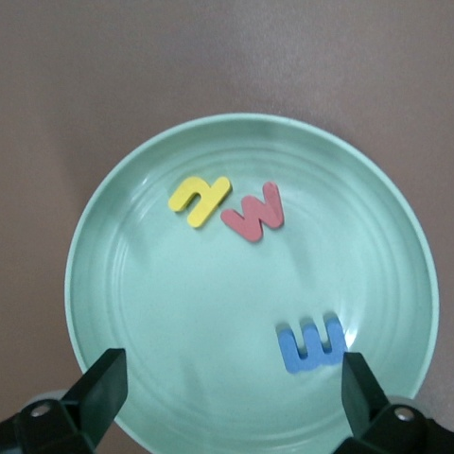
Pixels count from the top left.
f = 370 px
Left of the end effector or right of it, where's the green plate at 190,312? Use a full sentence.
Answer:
The side of the gripper that the green plate at 190,312 is on is the left.
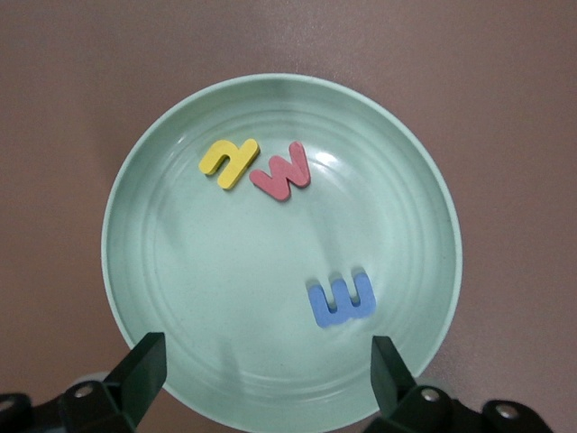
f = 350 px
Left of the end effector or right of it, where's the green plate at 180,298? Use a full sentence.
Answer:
The side of the gripper that the green plate at 180,298 is on is the left.
